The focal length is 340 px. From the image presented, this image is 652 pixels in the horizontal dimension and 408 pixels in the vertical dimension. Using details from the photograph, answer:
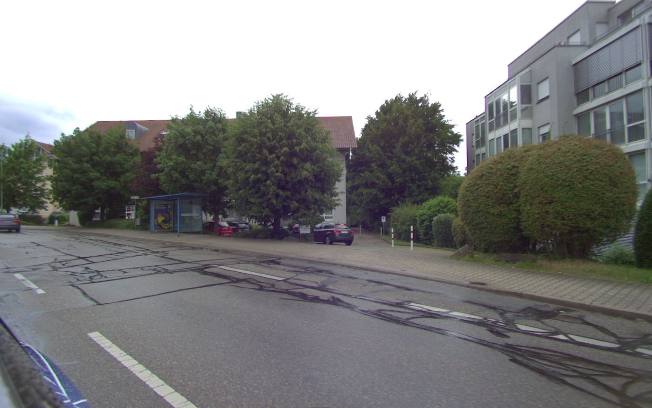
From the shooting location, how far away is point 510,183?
9.37 meters

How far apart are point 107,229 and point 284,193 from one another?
20.5 m

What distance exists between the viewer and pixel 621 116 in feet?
62.8

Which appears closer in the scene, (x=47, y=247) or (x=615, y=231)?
(x=615, y=231)

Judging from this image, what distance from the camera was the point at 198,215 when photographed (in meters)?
20.9

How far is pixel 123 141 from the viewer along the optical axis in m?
30.9

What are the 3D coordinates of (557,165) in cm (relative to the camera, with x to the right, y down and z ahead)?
(579, -89, 830)

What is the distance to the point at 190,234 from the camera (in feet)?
70.7

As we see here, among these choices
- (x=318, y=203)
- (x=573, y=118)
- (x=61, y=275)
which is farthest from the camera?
(x=573, y=118)

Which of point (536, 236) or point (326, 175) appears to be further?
point (326, 175)

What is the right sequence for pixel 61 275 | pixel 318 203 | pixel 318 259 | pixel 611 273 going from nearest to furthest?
pixel 611 273, pixel 61 275, pixel 318 259, pixel 318 203

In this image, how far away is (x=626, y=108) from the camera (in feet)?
53.3

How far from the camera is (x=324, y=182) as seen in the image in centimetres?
1703

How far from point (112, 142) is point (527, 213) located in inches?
1205

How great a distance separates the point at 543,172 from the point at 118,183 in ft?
105

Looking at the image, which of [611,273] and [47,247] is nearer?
[611,273]

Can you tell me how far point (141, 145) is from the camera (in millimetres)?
37434

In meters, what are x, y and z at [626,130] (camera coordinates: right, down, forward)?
(17.02, -3.90, 18.90)

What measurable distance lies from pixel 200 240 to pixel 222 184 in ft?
11.6

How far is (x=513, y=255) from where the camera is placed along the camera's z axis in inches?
397

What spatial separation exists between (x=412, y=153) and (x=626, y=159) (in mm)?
25723

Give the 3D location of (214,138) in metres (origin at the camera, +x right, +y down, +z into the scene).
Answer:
(-6.53, -3.86, 20.87)

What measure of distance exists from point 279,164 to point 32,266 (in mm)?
9468
